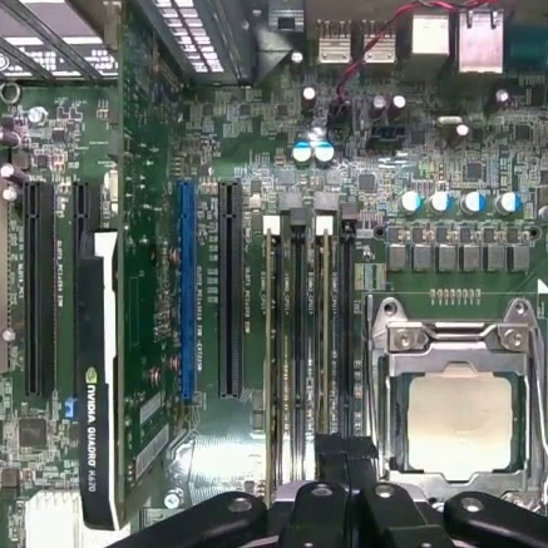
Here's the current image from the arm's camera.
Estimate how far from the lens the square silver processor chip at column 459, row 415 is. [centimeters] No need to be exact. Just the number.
21
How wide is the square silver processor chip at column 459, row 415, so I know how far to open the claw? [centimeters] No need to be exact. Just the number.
4
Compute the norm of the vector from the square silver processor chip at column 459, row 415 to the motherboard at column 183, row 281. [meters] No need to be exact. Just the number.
0.13
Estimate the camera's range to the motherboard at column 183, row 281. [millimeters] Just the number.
204
